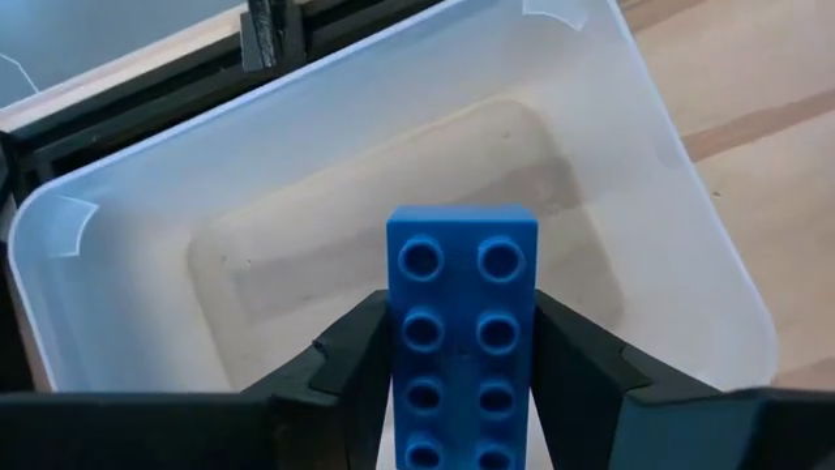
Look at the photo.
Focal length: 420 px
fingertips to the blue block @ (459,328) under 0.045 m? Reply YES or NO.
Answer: YES
